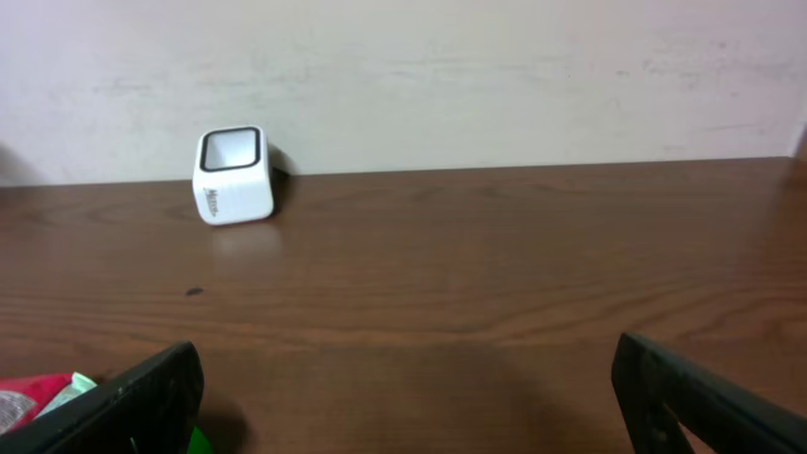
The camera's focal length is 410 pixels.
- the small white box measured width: 8.7 centimetres
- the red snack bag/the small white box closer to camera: The red snack bag
